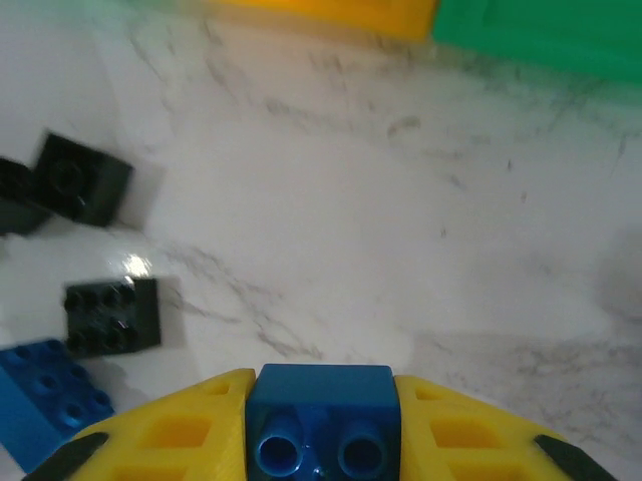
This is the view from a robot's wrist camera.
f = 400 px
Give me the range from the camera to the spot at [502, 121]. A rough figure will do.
17 centimeters

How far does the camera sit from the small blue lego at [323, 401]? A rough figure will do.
8 centimeters

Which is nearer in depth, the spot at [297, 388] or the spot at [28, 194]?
The spot at [297, 388]

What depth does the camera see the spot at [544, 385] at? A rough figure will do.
16 centimeters

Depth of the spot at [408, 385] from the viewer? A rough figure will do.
8 centimeters

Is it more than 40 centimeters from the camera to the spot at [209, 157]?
No

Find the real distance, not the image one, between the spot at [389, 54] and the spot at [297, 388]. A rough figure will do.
15 centimeters

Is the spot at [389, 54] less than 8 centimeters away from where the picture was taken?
No

